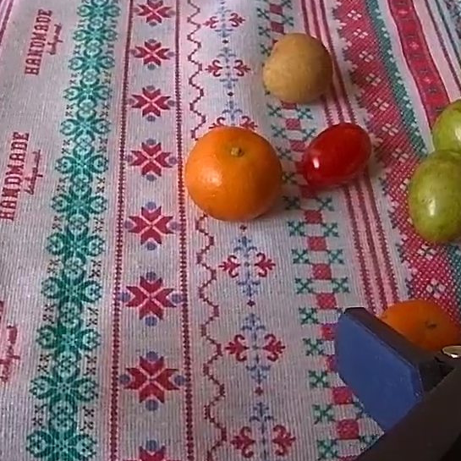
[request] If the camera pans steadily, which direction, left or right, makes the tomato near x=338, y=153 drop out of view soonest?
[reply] Left
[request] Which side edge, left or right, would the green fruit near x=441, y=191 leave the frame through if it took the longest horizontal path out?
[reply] Left
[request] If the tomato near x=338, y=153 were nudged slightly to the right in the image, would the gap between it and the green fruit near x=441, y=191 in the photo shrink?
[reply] Yes
